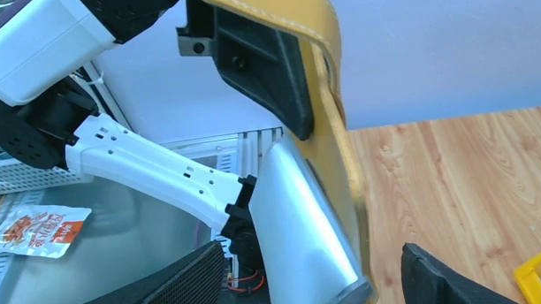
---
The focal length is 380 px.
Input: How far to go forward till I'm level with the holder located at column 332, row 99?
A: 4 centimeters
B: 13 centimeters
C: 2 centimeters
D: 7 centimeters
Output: A
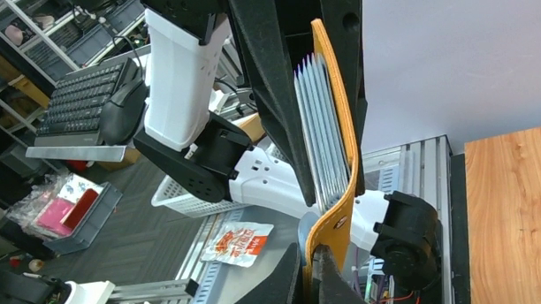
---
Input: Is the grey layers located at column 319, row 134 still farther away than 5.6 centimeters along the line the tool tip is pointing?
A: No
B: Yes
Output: A
